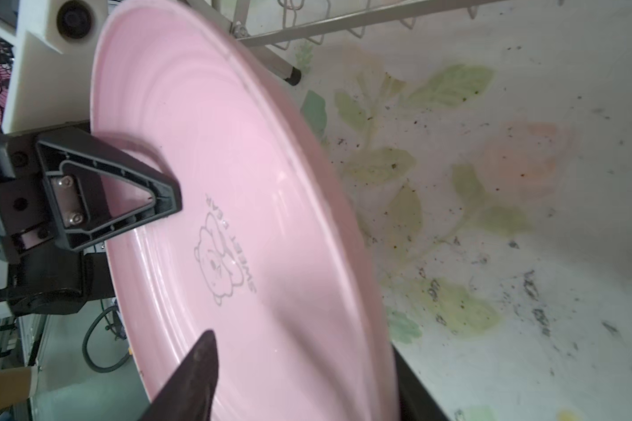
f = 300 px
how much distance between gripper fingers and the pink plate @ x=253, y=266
roughly 0.035 metres
